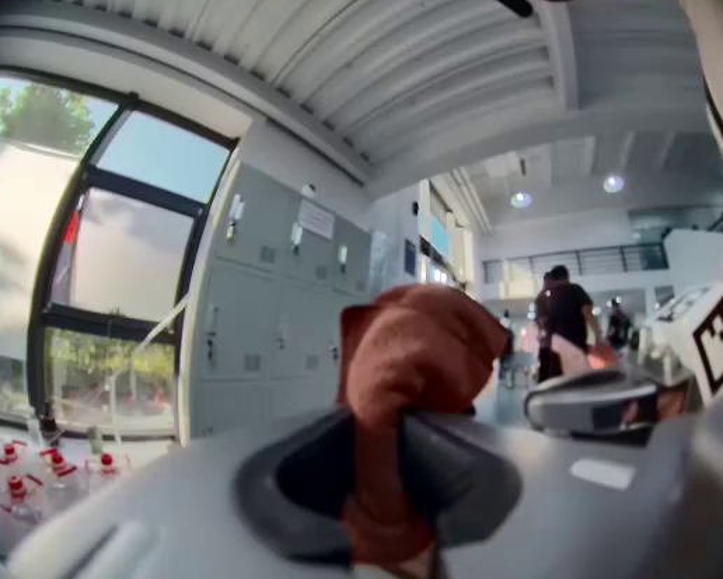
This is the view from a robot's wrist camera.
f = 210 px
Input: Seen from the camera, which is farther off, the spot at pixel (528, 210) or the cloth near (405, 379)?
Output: the spot at pixel (528, 210)
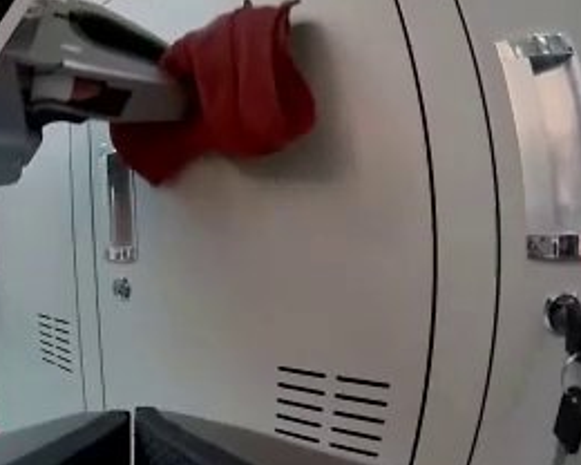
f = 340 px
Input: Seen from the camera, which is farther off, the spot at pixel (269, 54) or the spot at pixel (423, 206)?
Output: the spot at pixel (423, 206)
